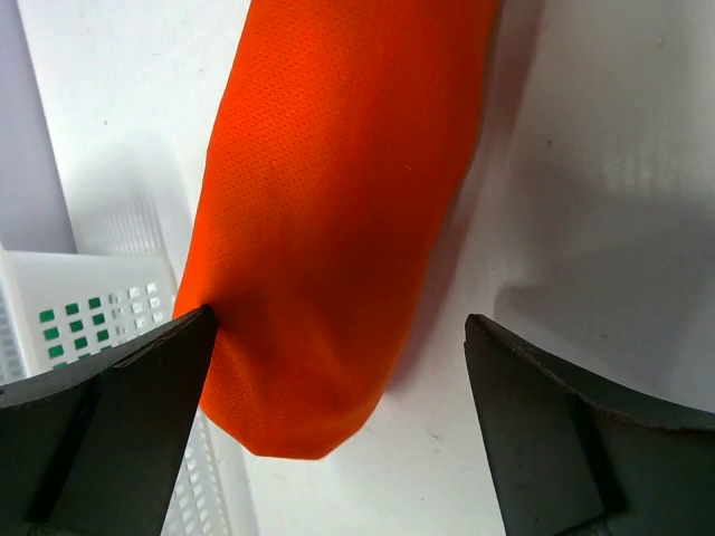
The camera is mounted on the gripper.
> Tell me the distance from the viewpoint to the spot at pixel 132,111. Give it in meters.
0.318 meters
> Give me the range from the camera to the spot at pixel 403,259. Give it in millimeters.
147 millimeters
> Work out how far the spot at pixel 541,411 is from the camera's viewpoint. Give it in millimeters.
89 millimeters
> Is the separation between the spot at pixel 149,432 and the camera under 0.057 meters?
No
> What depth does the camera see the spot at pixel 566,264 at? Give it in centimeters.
14.4 centimeters
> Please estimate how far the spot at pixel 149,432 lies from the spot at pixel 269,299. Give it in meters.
0.051 meters
